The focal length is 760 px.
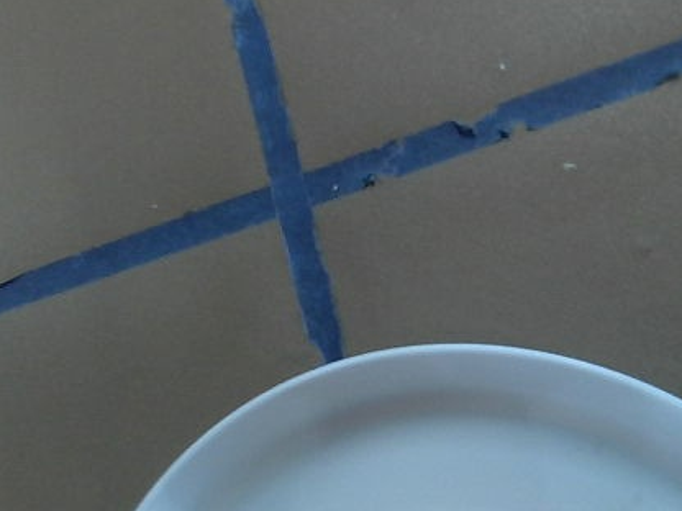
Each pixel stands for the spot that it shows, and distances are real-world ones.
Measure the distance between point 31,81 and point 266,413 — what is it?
0.456 feet

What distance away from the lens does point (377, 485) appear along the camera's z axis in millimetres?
180

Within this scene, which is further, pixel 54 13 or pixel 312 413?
pixel 54 13

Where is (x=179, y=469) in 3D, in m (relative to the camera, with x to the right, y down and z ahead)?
(-0.039, 0.052, 0.179)

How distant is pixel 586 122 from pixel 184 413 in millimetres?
129

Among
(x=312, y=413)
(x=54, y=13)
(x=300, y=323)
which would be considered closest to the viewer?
(x=312, y=413)

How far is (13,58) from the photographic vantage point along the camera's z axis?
24.7 cm

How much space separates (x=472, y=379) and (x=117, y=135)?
130 millimetres

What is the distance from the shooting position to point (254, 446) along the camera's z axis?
0.18 m

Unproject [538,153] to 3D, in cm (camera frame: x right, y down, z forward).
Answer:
(4.9, -2.5, 19.1)

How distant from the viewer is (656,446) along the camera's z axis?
0.517 ft

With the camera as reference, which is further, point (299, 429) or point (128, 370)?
point (128, 370)

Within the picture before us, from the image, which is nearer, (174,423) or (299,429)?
(299,429)

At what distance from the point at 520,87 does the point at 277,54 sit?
0.226ft

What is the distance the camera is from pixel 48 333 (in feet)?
0.73

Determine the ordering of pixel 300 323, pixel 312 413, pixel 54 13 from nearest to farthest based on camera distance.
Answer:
pixel 312 413 → pixel 300 323 → pixel 54 13

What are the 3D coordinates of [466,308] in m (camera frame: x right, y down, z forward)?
(0.031, 0.013, 0.188)

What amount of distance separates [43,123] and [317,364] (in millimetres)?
119

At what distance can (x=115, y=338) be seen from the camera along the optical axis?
0.704 ft

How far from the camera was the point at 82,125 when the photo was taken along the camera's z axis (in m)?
0.23

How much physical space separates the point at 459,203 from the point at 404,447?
0.206ft

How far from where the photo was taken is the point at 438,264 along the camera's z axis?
0.19 metres

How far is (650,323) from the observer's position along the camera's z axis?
0.17 metres
